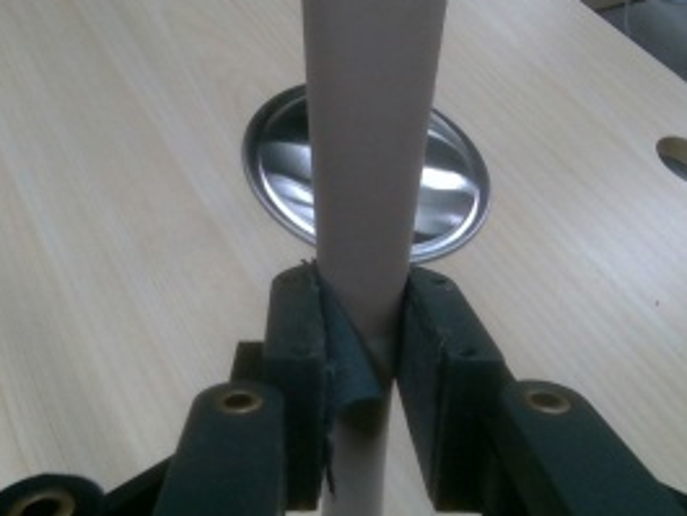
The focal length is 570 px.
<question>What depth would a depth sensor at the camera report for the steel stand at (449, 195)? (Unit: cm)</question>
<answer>32.9 centimetres</answer>
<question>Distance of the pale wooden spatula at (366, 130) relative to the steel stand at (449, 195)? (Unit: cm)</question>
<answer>26.3 centimetres</answer>
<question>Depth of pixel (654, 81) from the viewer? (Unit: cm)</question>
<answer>47.1 centimetres</answer>
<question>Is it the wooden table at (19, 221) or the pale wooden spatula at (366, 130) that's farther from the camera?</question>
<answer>the wooden table</answer>
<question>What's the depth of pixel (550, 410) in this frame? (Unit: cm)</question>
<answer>6.9 centimetres</answer>
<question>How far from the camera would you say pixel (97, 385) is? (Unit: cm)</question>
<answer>22.5 centimetres</answer>
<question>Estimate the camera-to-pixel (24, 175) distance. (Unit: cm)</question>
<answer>28.1 centimetres</answer>
